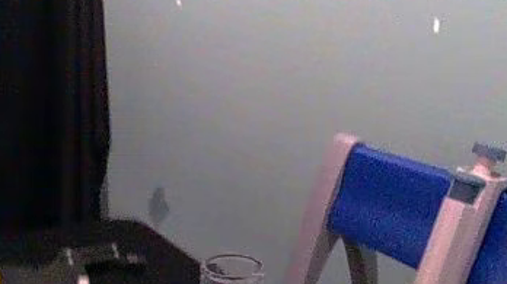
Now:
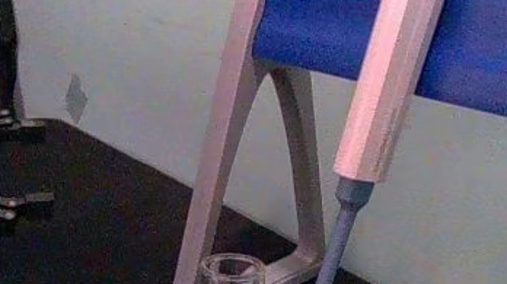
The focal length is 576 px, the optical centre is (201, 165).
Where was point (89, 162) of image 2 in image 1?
[167, 271]
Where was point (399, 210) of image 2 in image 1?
out of view
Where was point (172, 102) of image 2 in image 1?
[248, 227]
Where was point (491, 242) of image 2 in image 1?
out of view
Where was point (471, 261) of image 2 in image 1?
out of view
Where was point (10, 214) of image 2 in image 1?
out of view
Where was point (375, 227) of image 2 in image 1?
out of view
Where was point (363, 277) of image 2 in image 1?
out of view
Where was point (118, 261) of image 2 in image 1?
out of view
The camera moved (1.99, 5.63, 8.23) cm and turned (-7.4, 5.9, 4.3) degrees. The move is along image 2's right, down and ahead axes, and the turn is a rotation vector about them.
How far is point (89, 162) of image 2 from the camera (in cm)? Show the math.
Same point in image 1: (167, 271)
Lens distortion: small
With the camera's turn undone = (167, 271) rotated by (7.4, -5.9, -4.3) degrees = (113, 201)
Shift in y = 201 - 162 = 39 px
Pixels from centre = 201 - 165 = 36 px
Depth = (focal length · move down - pixels from centre · move ahead) / shift = (576 · 5.63 - 36 · 8.23) / 39 = (3242.88 - 296.28) / 39 = 2946.6 / 39 = 75.6 cm
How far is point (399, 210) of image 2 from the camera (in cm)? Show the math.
Same point in image 1: out of view, so can't triangulate
Depth ≈ 46.0 cm
